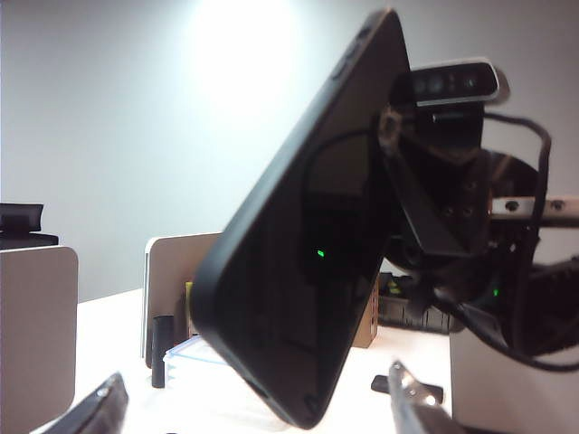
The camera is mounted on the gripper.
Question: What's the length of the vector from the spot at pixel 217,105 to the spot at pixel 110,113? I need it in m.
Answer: approximately 0.84 m

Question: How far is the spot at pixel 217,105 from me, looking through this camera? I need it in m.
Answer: approximately 2.50 m

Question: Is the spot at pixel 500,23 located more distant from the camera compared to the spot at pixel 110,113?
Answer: no

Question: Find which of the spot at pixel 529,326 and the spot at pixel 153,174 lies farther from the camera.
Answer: the spot at pixel 153,174

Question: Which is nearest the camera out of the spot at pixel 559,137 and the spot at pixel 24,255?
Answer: the spot at pixel 24,255

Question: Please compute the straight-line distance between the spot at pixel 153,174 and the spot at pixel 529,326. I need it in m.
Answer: approximately 2.70 m

